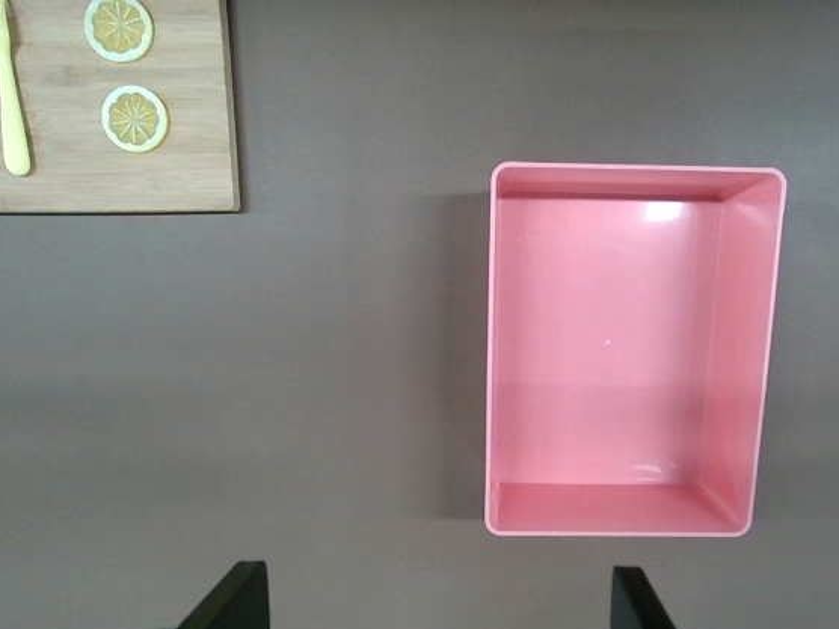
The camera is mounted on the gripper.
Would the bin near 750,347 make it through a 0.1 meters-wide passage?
Nope.
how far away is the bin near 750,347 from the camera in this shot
About 0.52 meters.
